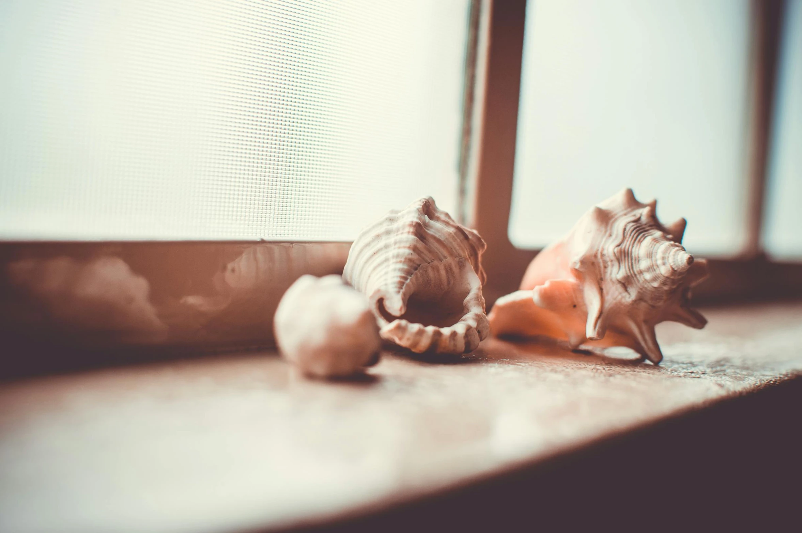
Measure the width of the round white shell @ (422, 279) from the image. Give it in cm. 5.1 centimetres
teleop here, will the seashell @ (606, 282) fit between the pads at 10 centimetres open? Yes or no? yes
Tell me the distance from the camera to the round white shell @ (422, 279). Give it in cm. 26.4 centimetres
